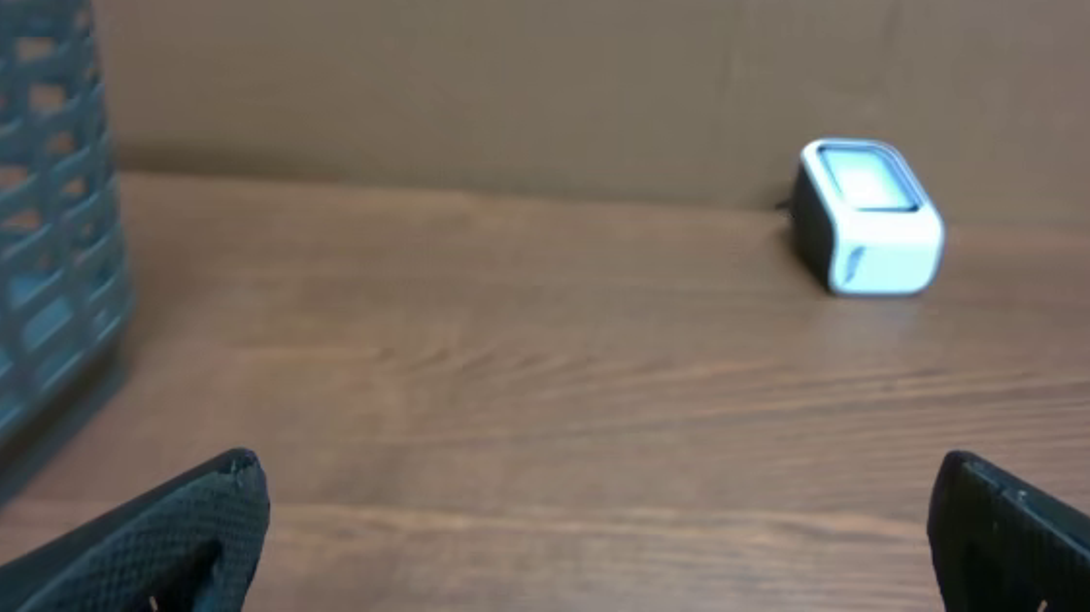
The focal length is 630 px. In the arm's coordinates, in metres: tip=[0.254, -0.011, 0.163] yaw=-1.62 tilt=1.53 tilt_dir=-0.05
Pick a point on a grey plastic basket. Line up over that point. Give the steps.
Grey plastic basket: at (49, 300)
Where the gripper would land: below the picture
Offset right in the picture ≈ -0.225 m
Offset up in the picture ≈ 0.160 m
Picture right, in the arm's axes = (cos(yaw), sin(yaw)) = (cos(-1.62), sin(-1.62)) = (-0.049, -0.999)
Picture up, in the arm's axes = (-sin(yaw), cos(yaw)) = (0.999, -0.049)
Move = offset right * picture right + offset up * picture up = -0.225 * (-0.049, -0.999) + 0.160 * (0.999, -0.049) = (0.171, 0.217) m
Target = tip + move = (0.254, -0.011) + (0.171, 0.217) = (0.425, 0.206) m
Length of the move = sqrt(0.171^2 + 0.217^2) = 0.276 m
Lined up already (within 0.02 m)? 0.276 >= 0.02, so no
